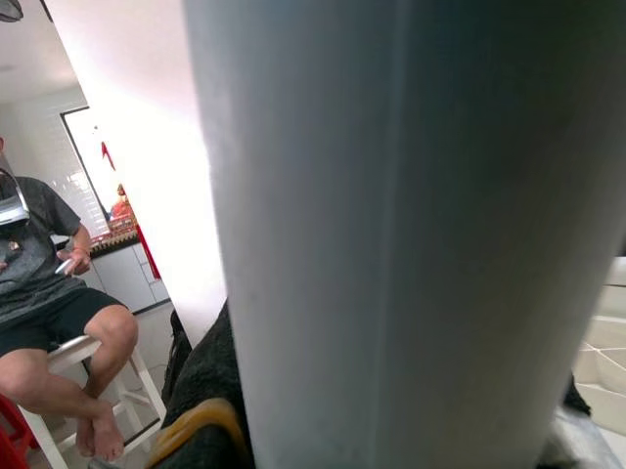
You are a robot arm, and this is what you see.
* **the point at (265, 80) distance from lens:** 2 inches
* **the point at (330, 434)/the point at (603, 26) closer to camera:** the point at (603, 26)
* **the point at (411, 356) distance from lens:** 2 inches
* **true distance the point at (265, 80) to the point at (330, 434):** 2 inches
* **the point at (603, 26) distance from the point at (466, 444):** 2 inches
